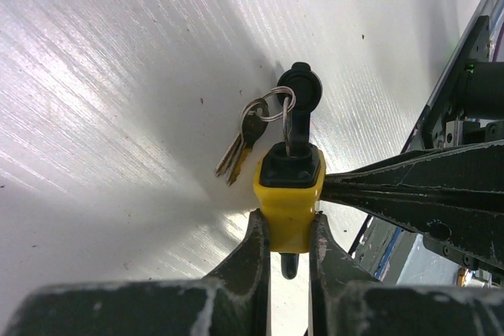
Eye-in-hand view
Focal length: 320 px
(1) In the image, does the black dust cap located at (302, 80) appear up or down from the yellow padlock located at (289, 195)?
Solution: up
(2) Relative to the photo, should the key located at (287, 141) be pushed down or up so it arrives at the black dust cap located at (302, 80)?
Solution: up
